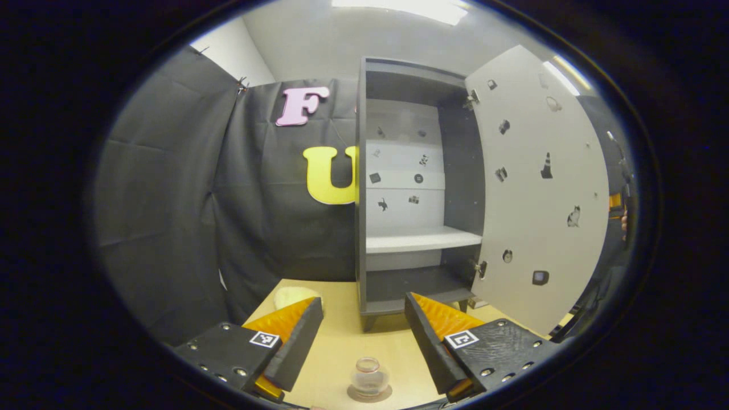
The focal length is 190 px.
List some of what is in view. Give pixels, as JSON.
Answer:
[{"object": "coaster", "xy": [369, 393]}]

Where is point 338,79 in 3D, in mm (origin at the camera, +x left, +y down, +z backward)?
(168, -1005, -945)

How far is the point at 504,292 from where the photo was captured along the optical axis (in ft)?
1.008

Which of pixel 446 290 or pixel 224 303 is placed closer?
pixel 446 290

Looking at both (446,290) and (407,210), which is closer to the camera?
(446,290)

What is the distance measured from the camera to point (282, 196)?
788 millimetres

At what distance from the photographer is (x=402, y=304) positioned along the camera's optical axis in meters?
0.443

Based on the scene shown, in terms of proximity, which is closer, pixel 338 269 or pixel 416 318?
pixel 416 318

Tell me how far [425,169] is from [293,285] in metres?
0.842

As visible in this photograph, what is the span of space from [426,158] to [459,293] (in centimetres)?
59.5

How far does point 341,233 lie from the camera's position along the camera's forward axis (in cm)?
81.7

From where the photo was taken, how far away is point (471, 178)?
20.21 inches

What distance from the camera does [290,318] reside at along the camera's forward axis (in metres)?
0.100

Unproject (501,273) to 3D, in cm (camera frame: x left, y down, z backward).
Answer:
(-35.4, 18.8, -33.7)

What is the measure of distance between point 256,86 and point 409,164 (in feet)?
3.776

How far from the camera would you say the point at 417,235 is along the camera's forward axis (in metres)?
0.540

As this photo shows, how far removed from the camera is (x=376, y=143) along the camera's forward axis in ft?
2.270

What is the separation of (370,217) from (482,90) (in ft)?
2.159
